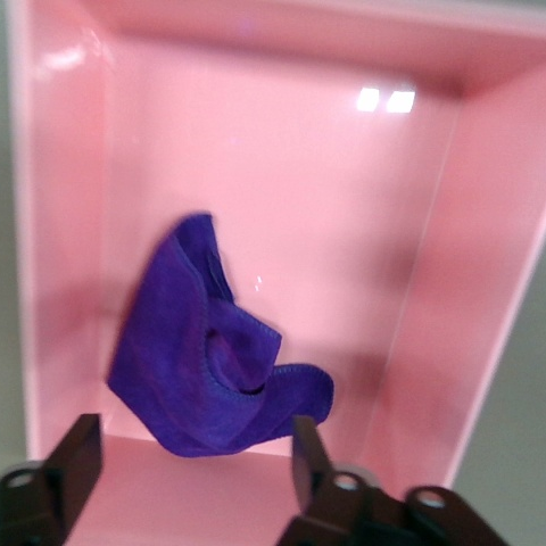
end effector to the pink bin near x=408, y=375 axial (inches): 5.4
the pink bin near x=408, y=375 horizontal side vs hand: right
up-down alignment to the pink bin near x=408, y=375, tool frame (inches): down: 1.1
